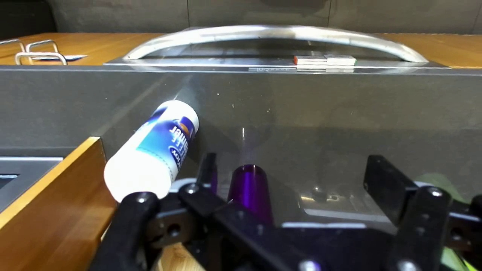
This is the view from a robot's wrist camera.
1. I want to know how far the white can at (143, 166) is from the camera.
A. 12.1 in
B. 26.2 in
A
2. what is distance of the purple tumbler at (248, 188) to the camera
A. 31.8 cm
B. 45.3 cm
B
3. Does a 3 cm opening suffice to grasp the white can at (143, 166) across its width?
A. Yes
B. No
B
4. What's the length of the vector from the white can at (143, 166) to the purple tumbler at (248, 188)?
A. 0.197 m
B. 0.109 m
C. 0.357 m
A
